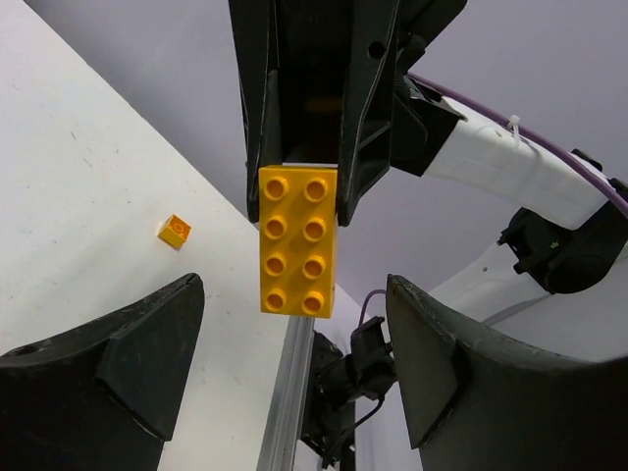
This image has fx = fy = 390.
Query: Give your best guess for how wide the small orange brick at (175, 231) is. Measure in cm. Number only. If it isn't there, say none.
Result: 3.7
